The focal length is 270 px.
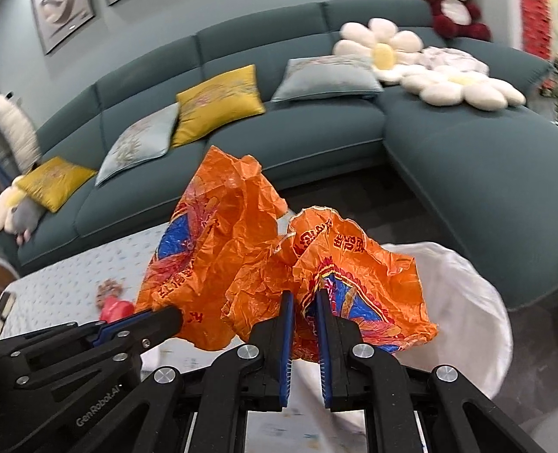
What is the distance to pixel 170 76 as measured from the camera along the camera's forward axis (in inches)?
50.49

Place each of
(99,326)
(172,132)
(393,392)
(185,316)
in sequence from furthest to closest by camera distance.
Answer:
(172,132) → (185,316) → (99,326) → (393,392)

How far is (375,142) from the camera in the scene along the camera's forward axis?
2.975 feet

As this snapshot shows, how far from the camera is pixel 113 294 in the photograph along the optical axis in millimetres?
453

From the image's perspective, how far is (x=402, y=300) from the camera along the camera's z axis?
5.33 inches

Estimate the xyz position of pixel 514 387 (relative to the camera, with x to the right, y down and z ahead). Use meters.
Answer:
(0.646, 0.455, 0.432)

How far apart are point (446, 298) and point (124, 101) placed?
1749mm

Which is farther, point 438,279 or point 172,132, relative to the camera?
point 172,132

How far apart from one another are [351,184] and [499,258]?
2.890ft

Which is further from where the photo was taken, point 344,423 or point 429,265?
point 429,265

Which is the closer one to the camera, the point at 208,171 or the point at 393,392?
the point at 393,392

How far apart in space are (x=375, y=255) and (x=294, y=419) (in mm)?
223

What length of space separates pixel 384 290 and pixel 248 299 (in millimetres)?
74

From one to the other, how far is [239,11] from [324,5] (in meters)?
0.484

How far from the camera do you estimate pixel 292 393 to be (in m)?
0.267

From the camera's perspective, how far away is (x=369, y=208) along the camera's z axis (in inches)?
43.31

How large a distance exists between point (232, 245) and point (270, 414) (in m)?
0.216

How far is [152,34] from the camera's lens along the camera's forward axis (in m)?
1.207

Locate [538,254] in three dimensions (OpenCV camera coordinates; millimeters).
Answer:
(495, 51, 339)

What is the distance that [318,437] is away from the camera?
22.1cm

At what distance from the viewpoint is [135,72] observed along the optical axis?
1.240 metres

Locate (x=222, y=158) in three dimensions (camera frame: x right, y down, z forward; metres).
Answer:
(-0.044, -0.052, 0.202)

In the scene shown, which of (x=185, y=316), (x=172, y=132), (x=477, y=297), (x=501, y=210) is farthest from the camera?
(x=172, y=132)
